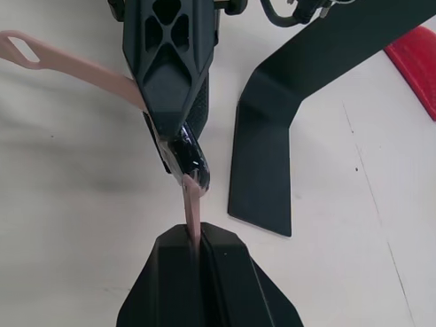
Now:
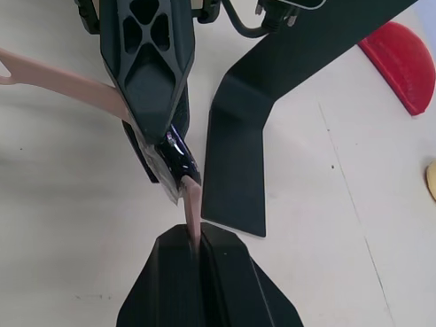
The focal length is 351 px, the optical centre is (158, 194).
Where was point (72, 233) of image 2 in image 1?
[97, 219]
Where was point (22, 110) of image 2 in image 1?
[51, 92]
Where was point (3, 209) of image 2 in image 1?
[28, 191]
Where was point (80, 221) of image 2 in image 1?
[105, 208]
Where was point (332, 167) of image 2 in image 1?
[356, 169]
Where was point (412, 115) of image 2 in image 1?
[434, 121]
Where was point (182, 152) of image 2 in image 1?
moved
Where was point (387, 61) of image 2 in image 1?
[413, 67]
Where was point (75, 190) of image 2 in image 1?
[101, 176]
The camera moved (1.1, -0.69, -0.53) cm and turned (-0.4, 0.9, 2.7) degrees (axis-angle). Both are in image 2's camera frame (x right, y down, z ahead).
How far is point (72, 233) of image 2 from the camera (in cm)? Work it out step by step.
Match in image 1: (97, 219)
Lens distortion: small
Without the rotation = (97, 219) rotated by (0.4, -0.9, -2.7) degrees = (93, 220)
Shift in x = 93 − 72 = 21 px
Pixels from centre = 93 − 158 = -65 px
Depth = (focal length × move right − pixels from centre × move ahead) ÷ shift = (351 × 1.1 − (-65) × (-0.53)) ÷ 21 = (386.1 − 34.45) ÷ 21 = 351.65 ÷ 21 = 16.7 cm
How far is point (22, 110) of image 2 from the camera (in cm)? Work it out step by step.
Match in image 1: (51, 92)
Lens distortion: small
Without the rotation = (51, 92) rotated by (0.4, -0.9, -2.7) degrees = (40, 94)
Shift in x = 40 − 22 = 18 px
Pixels from centre = 40 − 158 = -118 px
Depth = (focal length × move right − pixels from centre × move ahead) ÷ shift = (351 × 1.1 − (-118) × (-0.53)) ÷ 18 = (386.1 − 62.54) ÷ 18 = 323.56 ÷ 18 = 18.0 cm
